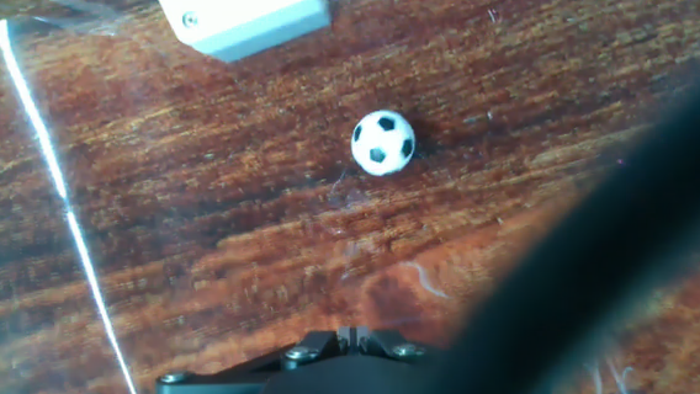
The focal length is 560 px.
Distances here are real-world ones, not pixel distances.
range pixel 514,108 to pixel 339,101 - 10.4 cm
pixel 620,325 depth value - 33.7 cm
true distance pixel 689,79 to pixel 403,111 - 16.8 cm
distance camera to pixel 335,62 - 33.0 cm
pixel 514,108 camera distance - 32.7 cm
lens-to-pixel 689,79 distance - 32.1 cm
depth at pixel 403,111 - 33.1 cm
